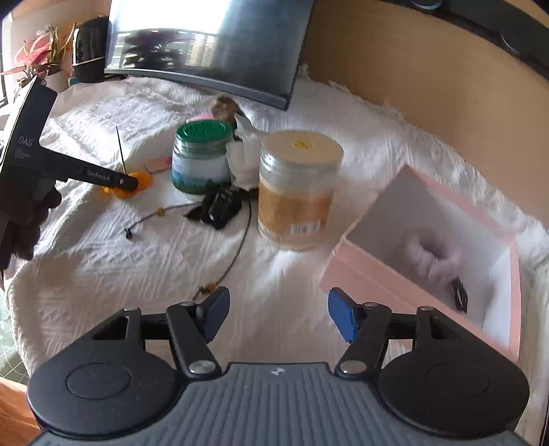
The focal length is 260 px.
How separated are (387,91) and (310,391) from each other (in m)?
0.458

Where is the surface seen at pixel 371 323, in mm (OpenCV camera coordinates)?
(31, 30, 79)

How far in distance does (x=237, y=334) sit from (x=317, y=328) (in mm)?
69

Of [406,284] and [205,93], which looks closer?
[406,284]

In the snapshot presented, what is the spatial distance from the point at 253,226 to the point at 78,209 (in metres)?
0.228

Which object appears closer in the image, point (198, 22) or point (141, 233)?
point (141, 233)

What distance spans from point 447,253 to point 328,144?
16.8cm

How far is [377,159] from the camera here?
1.154 feet

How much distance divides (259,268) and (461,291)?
9.30 inches

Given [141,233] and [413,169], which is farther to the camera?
[413,169]

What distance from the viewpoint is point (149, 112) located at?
0.386m

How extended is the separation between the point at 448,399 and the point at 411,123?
43.8cm

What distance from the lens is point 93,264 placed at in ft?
0.709

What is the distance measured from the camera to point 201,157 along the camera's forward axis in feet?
0.861

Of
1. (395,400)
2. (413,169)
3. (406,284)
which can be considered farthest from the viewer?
(413,169)

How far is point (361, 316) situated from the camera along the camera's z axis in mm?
92

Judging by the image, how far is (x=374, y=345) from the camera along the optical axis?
6.6cm

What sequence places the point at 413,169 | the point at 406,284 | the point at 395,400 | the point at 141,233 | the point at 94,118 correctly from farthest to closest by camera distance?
the point at 94,118 > the point at 413,169 > the point at 141,233 > the point at 406,284 > the point at 395,400

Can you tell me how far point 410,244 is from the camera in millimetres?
224

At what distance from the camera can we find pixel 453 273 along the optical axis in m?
0.214

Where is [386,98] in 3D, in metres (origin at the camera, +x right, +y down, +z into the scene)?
(0.186, -0.235, 0.371)

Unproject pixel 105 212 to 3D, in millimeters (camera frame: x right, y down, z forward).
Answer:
(-218, -27, 268)

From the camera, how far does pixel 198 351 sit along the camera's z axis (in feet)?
0.205
